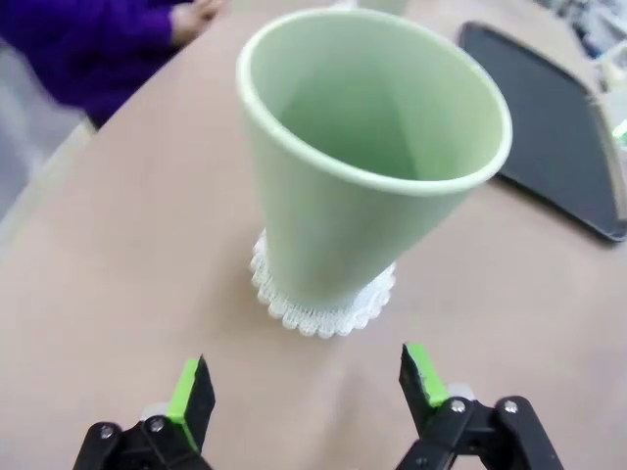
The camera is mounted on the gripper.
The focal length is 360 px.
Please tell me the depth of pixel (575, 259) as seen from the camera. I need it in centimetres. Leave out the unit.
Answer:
27.5
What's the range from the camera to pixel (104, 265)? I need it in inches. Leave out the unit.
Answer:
8.5
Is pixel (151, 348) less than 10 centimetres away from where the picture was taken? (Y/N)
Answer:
N
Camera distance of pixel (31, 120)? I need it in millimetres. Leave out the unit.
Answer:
1308
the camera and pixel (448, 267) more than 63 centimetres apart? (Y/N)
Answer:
N
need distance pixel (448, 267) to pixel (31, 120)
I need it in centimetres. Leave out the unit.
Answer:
191.1
